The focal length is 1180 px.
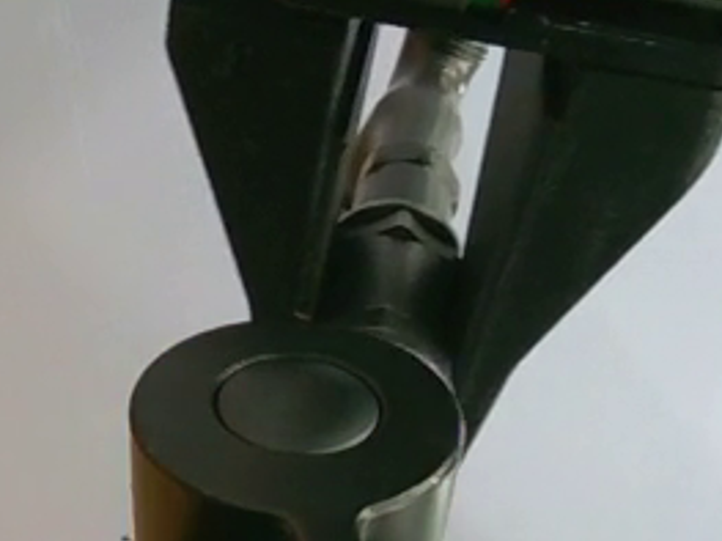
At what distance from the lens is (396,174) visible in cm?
22.4

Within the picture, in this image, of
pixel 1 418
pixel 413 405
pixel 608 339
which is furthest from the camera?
pixel 608 339

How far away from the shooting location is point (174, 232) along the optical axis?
0.763m

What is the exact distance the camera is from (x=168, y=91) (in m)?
0.758

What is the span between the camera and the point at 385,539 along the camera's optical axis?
0.098 m

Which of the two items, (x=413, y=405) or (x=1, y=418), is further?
(x=1, y=418)

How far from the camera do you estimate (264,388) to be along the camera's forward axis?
108mm

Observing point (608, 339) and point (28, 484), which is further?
point (608, 339)

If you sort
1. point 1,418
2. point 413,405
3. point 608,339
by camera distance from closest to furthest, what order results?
1. point 413,405
2. point 1,418
3. point 608,339

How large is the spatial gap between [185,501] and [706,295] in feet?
2.558

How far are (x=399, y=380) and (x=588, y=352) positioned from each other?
2.371 ft

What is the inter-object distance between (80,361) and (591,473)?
35.9 cm

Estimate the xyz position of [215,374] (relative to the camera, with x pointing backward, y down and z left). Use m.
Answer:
(-0.109, 0.010, 0.013)

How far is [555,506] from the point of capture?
82.0 cm

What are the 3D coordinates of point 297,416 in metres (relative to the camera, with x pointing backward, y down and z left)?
(-0.105, 0.013, 0.006)

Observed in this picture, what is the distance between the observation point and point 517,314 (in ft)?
0.566

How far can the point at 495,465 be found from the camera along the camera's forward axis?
80.9 centimetres

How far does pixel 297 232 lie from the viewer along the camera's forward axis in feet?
0.552

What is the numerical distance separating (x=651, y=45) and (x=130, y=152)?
0.637 metres

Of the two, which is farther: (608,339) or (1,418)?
(608,339)

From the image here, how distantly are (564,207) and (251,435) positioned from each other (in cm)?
7.3

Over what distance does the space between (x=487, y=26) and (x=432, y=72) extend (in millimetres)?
124

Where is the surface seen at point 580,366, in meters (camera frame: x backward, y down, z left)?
(-0.816, 0.068, -0.151)
